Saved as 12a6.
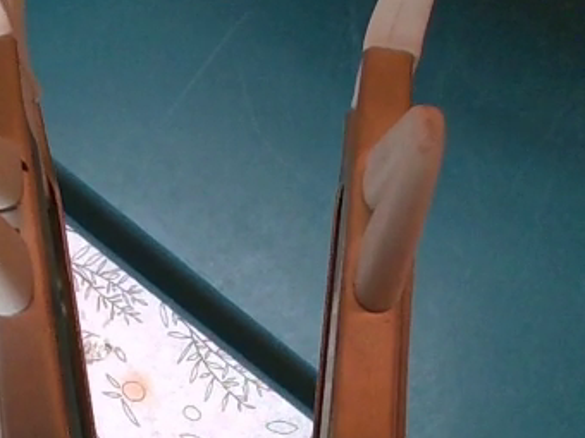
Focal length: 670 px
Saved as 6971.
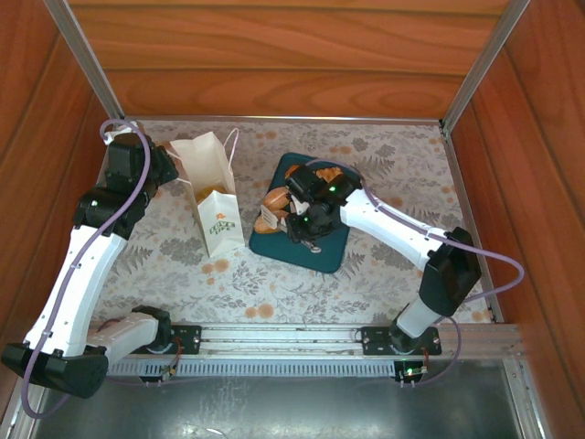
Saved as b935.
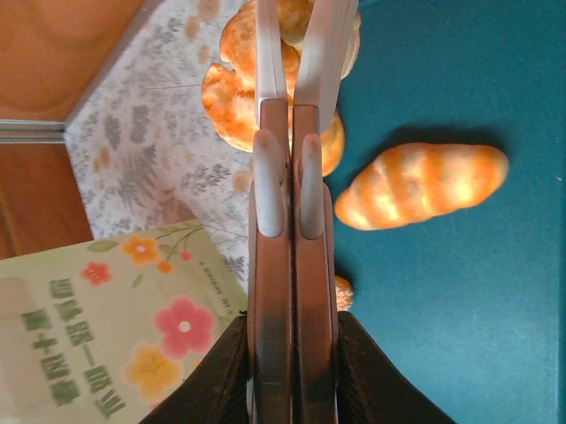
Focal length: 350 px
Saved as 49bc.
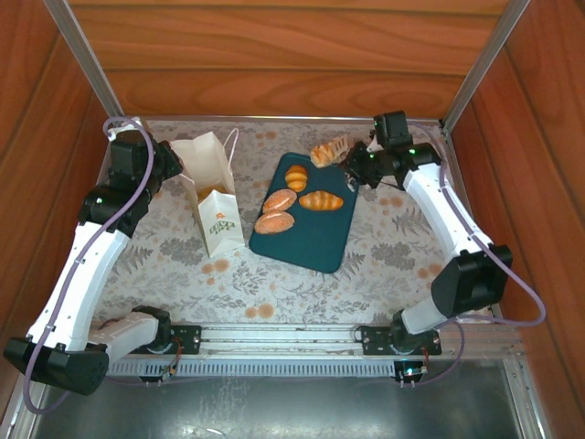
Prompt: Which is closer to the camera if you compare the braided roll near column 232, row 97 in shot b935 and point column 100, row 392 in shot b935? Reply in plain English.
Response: Should be the braided roll near column 232, row 97 in shot b935.

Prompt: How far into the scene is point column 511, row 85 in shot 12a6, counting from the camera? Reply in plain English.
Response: Estimated at 19.5 centimetres.

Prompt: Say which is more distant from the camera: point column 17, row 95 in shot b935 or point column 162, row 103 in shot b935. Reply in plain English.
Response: It's point column 17, row 95 in shot b935.

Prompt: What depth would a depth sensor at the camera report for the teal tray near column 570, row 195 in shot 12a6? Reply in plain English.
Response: About 20.0 centimetres.

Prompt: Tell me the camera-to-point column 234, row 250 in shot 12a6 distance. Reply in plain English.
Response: Its depth is about 21.1 centimetres.

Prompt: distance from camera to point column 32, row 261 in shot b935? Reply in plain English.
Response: Depth: 31.6 centimetres.

